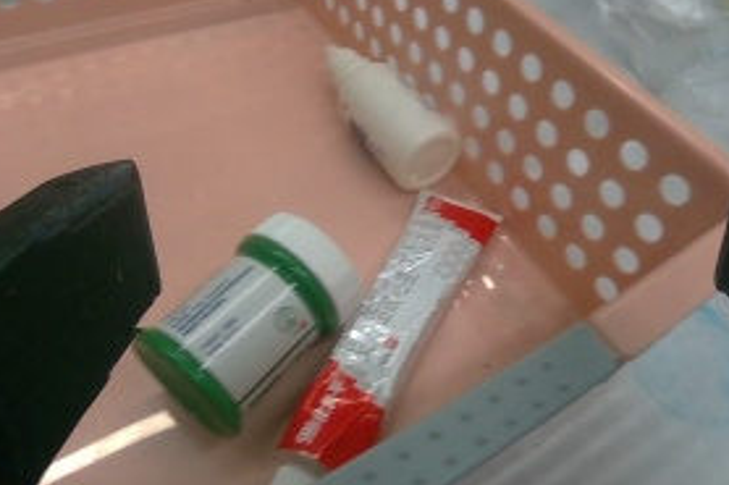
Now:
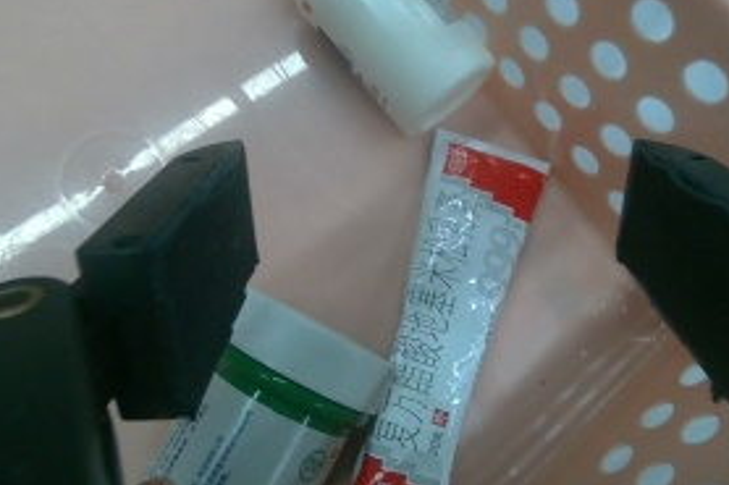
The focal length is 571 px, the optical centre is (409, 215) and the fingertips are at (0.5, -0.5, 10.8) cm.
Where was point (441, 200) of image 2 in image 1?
[417, 222]
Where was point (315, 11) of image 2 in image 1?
[348, 108]
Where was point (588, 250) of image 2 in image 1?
[532, 281]
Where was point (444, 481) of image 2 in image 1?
[387, 389]
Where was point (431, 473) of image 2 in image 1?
[377, 381]
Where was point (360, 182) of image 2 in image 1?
[362, 216]
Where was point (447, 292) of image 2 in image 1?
[412, 271]
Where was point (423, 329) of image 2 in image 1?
[389, 289]
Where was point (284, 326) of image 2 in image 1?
[289, 221]
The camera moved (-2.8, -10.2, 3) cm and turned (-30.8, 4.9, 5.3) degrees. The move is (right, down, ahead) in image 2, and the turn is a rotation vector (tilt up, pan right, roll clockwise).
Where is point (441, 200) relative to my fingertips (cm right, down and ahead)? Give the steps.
Same point in image 1: (417, 222)
Lens distortion: small
With the camera's turn undone = (417, 222) rotated by (30.8, -4.9, -5.3) degrees = (349, -115)
Disparity in y = -115 - 200 = -315 px
Pixels from centre = -115 - 215 = -330 px
Depth = (focal length * move down - pixels from centre * move ahead) / disparity = (571 * (-10.2) - (-330) * 3) / (-315) = (-5824.2 - (-990)) / (-315) = -4834.2 / (-315) = 15.3 cm
Right of the camera = (x - centre x) * depth / focal length = (441 - 409) * 15.3 / 571 = 0.9 cm
Down from the camera = (y - centre y) * depth / focal length = (200 - 215) * 15.3 / 571 = -0.4 cm
Offset = (right, down, depth) - fingertips = (0.9, -0.4, 15.3) - (0.5, -0.5, 10.8) = (0.4, 0.1, 4.5) cm
If I closed now, would that point be between the fingertips? no
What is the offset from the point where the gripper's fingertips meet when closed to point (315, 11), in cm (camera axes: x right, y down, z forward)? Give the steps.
Same point in image 1: (348, 108)
Lens distortion: small
With the camera's turn undone = (348, 108) rotated by (30.8, -4.9, -5.3) degrees = (239, -282)
Disparity in y = -282 - 11 = -293 px
Pixels from centre = -282 - 215 = -497 px
Depth = (focal length * move down - pixels from centre * move ahead) / disparity = (571 * (-10.2) - (-497) * 3) / (-293) = (-5824.2 - (-1491)) / (-293) = -4333.2 / (-293) = 14.8 cm
Right of the camera = (x - centre x) * depth / focal length = (315 - 409) * 14.8 / 571 = -2.4 cm
Down from the camera = (y - centre y) * depth / focal length = (11 - 215) * 14.8 / 571 = -5.3 cm
Offset = (right, down, depth) - fingertips = (-2.4, -5.3, 14.8) - (0.5, -0.5, 10.8) = (-2.9, -4.8, 4.0) cm
If I closed now, would that point be between the fingertips? no
